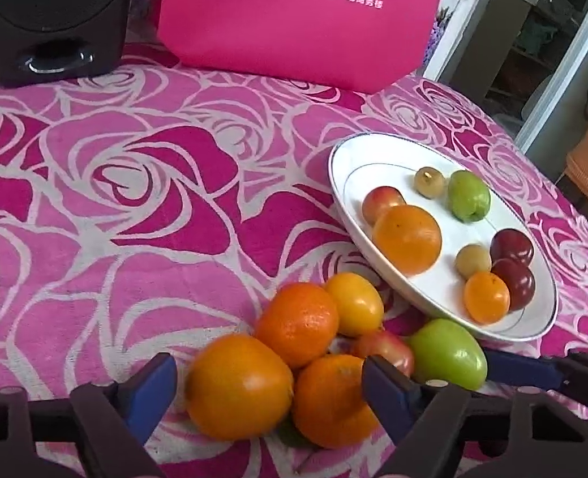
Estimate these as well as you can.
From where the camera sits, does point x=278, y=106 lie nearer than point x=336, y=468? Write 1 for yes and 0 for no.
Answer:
0
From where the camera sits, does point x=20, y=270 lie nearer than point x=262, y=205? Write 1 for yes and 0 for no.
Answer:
1
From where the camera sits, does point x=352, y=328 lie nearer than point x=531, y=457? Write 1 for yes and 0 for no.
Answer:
0
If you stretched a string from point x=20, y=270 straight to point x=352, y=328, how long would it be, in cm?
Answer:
It's about 16.6 centimeters.
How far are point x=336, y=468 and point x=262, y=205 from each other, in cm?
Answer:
Close to 16.2 centimeters.
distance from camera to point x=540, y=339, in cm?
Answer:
The depth is 26.3 centimeters.
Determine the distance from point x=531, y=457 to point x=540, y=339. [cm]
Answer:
I get 24.5 centimeters.
